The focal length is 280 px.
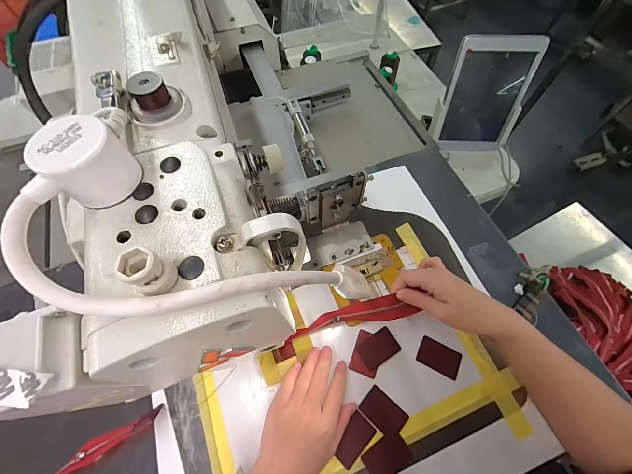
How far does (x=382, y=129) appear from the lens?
56.8cm

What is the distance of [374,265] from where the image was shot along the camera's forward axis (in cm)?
41.3

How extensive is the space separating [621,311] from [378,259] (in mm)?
606

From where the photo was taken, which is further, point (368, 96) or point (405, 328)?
point (368, 96)

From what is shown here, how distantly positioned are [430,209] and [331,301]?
0.231m

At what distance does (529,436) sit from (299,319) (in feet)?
0.992

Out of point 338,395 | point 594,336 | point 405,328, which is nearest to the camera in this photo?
point 338,395

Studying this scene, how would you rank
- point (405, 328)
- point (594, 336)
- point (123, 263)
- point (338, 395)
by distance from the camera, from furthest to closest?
point (594, 336) > point (405, 328) > point (338, 395) > point (123, 263)

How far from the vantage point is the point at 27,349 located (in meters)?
0.140

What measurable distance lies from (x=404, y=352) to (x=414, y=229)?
187 mm

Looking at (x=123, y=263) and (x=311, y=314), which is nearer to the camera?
(x=123, y=263)

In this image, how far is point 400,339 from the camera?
374mm

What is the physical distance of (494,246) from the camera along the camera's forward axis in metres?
0.443

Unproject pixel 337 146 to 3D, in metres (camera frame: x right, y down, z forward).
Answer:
(0.042, -0.178, 0.553)

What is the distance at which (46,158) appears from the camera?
13.7cm

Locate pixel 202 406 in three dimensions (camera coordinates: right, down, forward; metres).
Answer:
(-0.138, 0.206, 0.341)

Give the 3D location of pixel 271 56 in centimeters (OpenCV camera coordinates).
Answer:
(-9.7, -39.0, 60.6)

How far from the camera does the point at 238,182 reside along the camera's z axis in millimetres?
190

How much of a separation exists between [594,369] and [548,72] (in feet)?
5.826

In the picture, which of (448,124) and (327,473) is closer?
(327,473)

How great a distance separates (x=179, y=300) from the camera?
0.425 feet

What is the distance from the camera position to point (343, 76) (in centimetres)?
63.9

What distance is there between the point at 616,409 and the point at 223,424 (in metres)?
0.416
